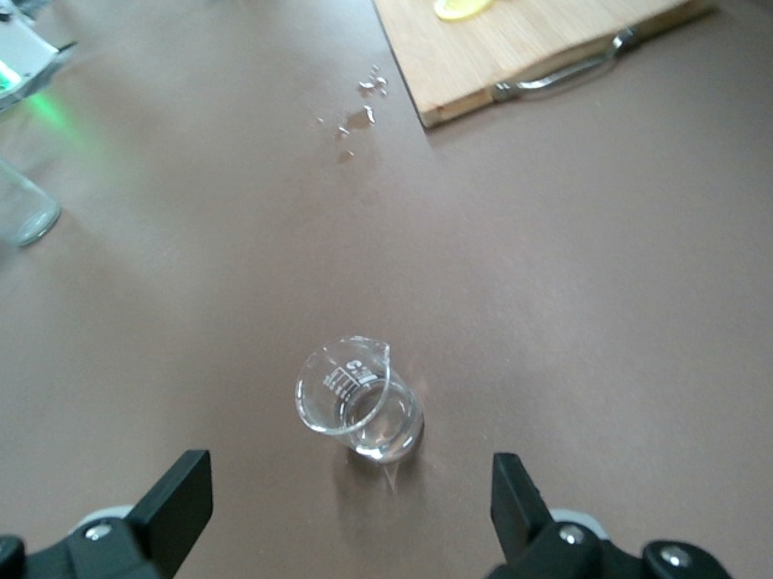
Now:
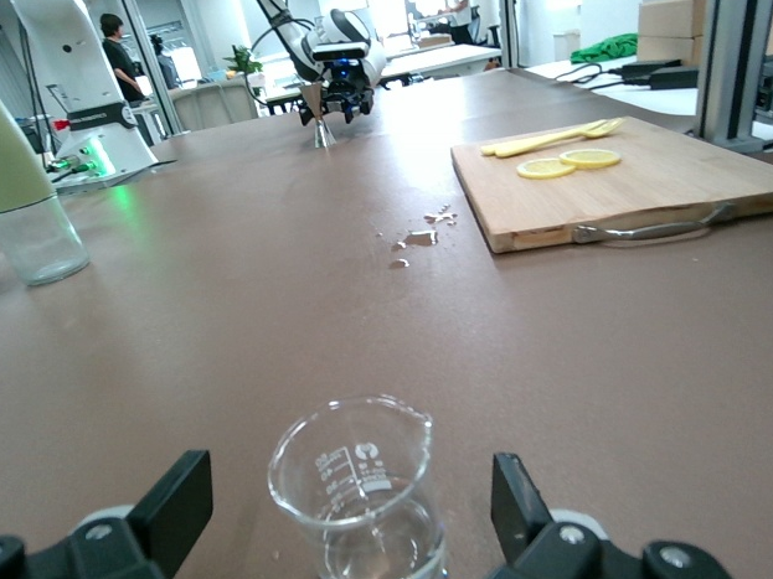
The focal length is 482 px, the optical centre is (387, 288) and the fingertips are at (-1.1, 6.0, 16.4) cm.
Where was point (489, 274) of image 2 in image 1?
[425, 155]
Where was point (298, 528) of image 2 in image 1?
[327, 436]
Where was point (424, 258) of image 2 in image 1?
[366, 144]
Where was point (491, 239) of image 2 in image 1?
[421, 115]
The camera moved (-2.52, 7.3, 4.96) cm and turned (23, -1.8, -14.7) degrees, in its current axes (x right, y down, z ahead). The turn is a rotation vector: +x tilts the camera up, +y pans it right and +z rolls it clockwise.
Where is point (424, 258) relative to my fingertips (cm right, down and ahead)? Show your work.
In image 1: (366, 144)
Lens distortion: small
Without the rotation = (366, 144) rotated by (-23, 1.8, 14.7) degrees = (393, 341)
Disparity in y = 341 - 258 = 83 px
Pixels from centre = 341 - 288 = 53 px
Depth = (focal length × move down - pixels from centre × move ahead) / disparity = (482 × 7.3 - 53 × 4.96) / 83 = (3518.6 - 262.88) / 83 = 3255.72 / 83 = 39.2 cm
Right of the camera = (x - centre x) × depth / focal length = (424 - 387) × 39.2 / 482 = 3.0 cm
Down from the camera = (y - centre y) × depth / focal length = (258 - 288) × 39.2 / 482 = -2.4 cm
Offset = (right, down, depth) - fingertips = (3.0, -2.4, 39.2) - (-1.1, 6.0, 16.4) = (4.1, -8.4, 22.8) cm
Between the fingers? no
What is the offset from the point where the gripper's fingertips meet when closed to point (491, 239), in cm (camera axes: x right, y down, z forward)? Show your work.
In image 1: (421, 115)
Lens distortion: small
Without the rotation = (421, 115) rotated by (-23, 1.8, 14.7) degrees = (451, 328)
Disparity in y = 328 - 239 = 89 px
Pixels from centre = 328 - 288 = 40 px
Depth = (focal length × move down - pixels from centre × move ahead) / disparity = (482 × 7.3 - 40 × 4.96) / 89 = (3518.6 - 198.4) / 89 = 3320.2 / 89 = 37.3 cm
Right of the camera = (x - centre x) × depth / focal length = (491 - 387) × 37.3 / 482 = 8.0 cm
Down from the camera = (y - centre y) × depth / focal length = (239 - 288) × 37.3 / 482 = -3.8 cm
Offset = (right, down, depth) - fingertips = (8.0, -3.8, 37.3) - (-1.1, 6.0, 16.4) = (9.1, -9.8, 20.9) cm
Between the fingers? no
